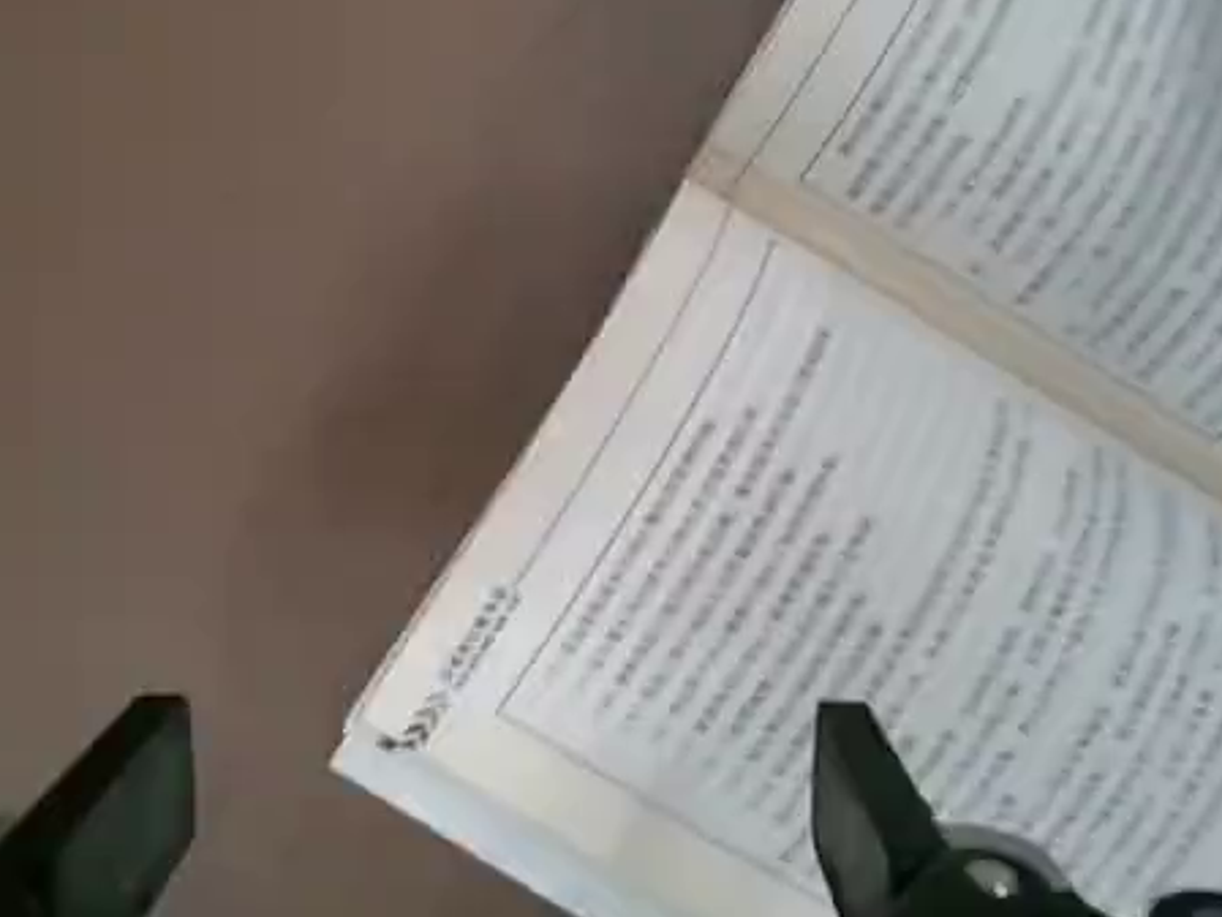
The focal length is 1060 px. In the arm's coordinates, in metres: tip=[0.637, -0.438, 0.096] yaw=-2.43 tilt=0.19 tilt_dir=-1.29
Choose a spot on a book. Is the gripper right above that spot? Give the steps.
Book: pixel (997, 412)
Going straight down, the gripper lands at: (505, 631)
Offset right in the picture ≈ 0.110 m
Offset up in the picture ≈ 0.046 m
Picture right, in the arm's axes = (cos(yaw), sin(yaw)) = (cos(-2.43), sin(-2.43)) = (-0.757, -0.653)
Picture up, in the arm's axes = (-sin(yaw), cos(yaw)) = (0.653, -0.757)
Move = offset right × picture right + offset up × picture up = 0.110 × (-0.757, -0.653) + 0.046 × (0.653, -0.757) = (-0.053, -0.107) m
New position = tip + move = (0.637, -0.438) + (-0.053, -0.107) = (0.584, -0.545) m
Length of the move = √((-0.053)² + (-0.107)²) = 0.119 m
Lined up (within 0.02 m)? 0.119 ≥ 0.02, so no
